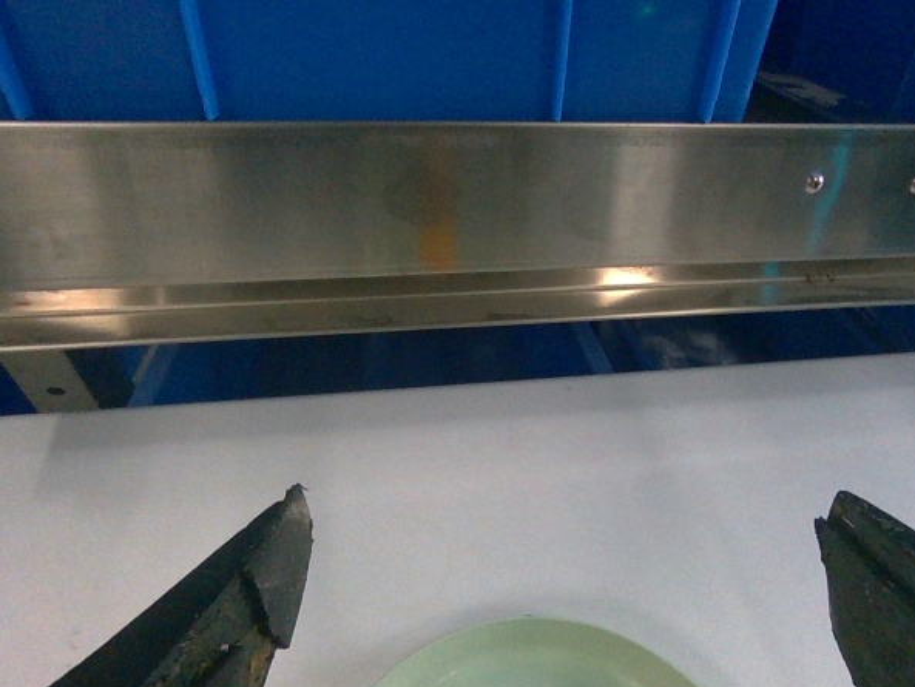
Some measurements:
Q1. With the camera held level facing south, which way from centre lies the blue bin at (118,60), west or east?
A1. east

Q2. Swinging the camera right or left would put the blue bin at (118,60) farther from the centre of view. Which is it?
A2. right

